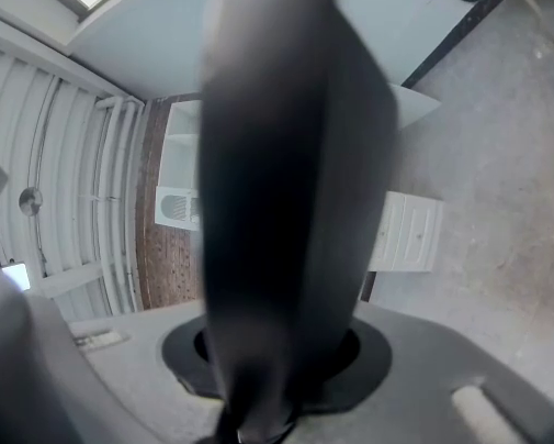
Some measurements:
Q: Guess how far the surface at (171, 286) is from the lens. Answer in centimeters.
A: 161.4
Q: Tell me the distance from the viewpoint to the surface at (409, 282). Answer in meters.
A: 0.895
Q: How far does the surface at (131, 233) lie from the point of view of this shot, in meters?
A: 1.525
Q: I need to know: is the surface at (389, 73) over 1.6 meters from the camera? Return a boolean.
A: false
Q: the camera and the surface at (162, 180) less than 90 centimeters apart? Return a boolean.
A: false
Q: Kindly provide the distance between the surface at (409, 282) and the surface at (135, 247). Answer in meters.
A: 2.626
